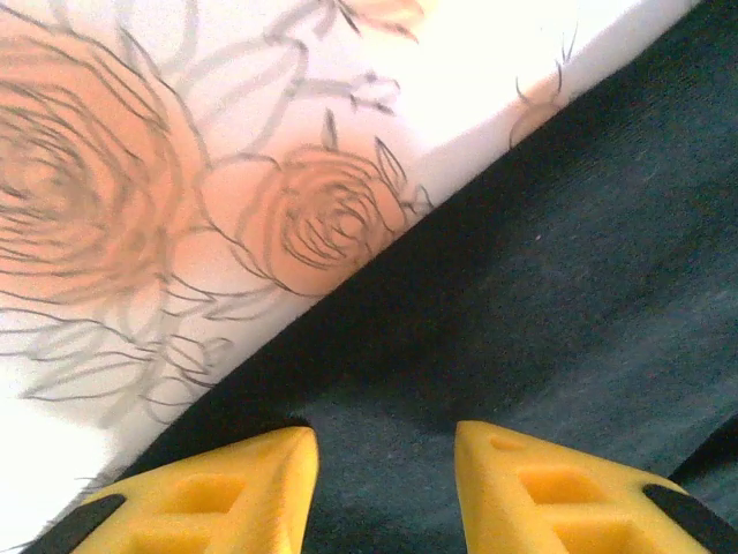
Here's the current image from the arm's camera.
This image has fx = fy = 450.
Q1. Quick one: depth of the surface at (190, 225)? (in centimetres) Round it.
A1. 7 cm.

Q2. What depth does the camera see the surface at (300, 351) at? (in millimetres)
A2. 83 mm.

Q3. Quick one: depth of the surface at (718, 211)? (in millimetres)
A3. 100 mm.

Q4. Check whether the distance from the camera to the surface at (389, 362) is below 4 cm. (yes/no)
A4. No.

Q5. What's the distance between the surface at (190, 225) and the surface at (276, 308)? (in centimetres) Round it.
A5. 2 cm.

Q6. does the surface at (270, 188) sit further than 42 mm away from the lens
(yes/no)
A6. Yes.

